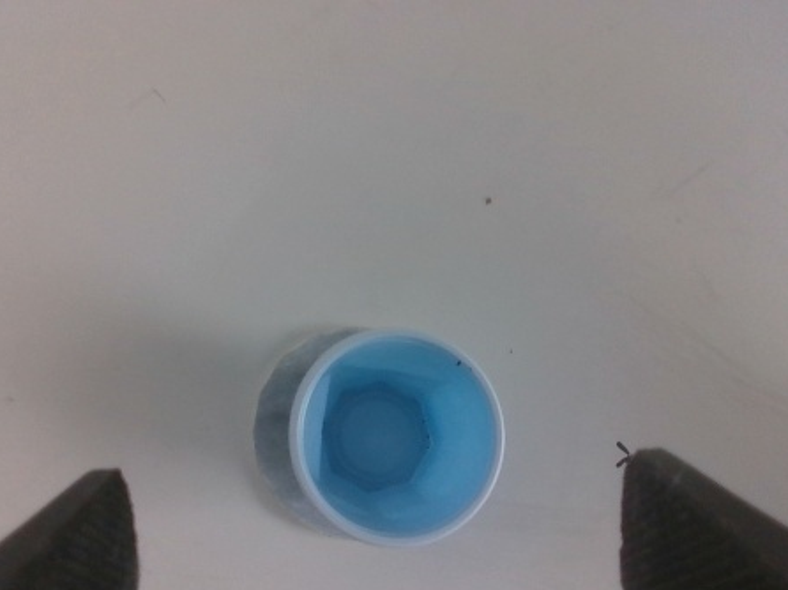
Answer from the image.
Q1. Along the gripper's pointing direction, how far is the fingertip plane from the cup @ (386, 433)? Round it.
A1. 20 centimeters.

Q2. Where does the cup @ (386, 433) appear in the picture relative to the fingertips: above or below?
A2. Above.

